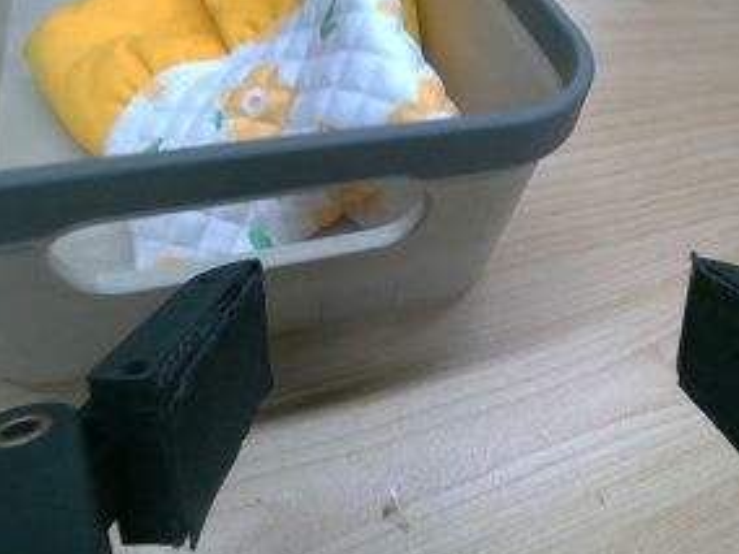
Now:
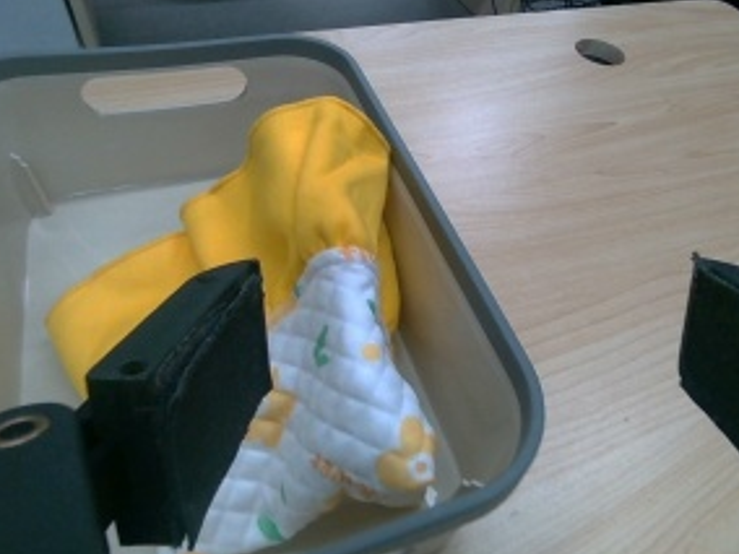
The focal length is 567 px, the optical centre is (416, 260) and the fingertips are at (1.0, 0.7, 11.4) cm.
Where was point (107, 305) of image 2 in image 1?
[93, 30]
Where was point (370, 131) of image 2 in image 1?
out of view
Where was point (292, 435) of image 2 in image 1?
[292, 129]
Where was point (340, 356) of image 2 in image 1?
[351, 12]
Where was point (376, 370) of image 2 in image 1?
[392, 24]
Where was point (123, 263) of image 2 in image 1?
out of view
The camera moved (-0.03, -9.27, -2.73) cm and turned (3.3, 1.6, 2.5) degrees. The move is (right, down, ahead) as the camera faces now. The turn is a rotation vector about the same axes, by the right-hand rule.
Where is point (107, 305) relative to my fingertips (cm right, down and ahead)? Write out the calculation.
Match in image 1: (93, 30)
Lens distortion: small
Corrected for the turn = (93, 30) rotated by (-3.3, -1.6, -2.5) degrees = (70, 78)
Disparity in y = 78 - 305 = -227 px
Pixels from centre = 78 - 260 = -182 px
Depth = (focal length * move down - pixels from centre * move ahead) / disparity = (567 * (-9.27) - (-182) * (-2.73)) / (-227) = (-5256.09 - 496.86) / (-227) = -5752.95 / (-227) = 25.3 cm
Right of the camera: about -13.9 cm
Down from the camera: about 2.0 cm
From the fingertips = (right, down, depth) - fingertips = (-13.9, 2.0, 25.3) - (1.0, 0.7, 11.4) = (-14.9, 1.3, 13.9) cm
Would closing now pinch that exact spot? no
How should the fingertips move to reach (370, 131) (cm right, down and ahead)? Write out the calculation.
Match in image 1: out of view, so can't triangulate
Depth by eye: about 25.3 cm
Right of the camera = (x - centre x) * depth / focal length = (370 - 416) * 25.3 / 567 = -2.1 cm
Down from the camera = (y - centre y) * depth / focal length = (131 - 260) * 25.3 / 567 = -5.8 cm
From the fingertips = (right, down, depth) - fingertips = (-2.1, -5.8, 25.3) - (1.0, 0.7, 11.4) = (-3.1, -6.5, 13.9) cm
Would closing now pinch that exact spot? no
